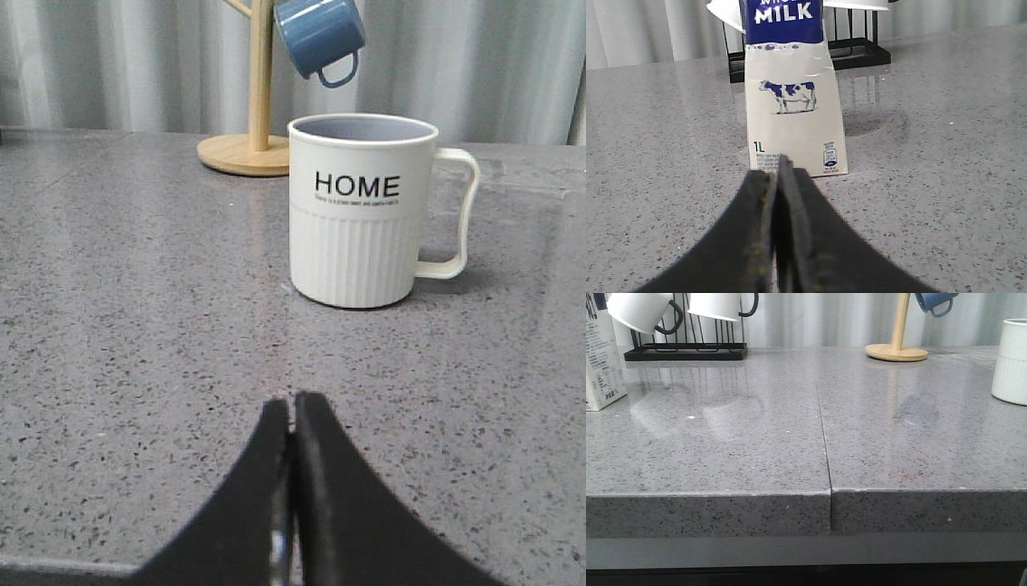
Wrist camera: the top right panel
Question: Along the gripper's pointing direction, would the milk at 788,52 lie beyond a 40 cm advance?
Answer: No.

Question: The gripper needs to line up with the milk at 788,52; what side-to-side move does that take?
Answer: Should be 0.012 m right.

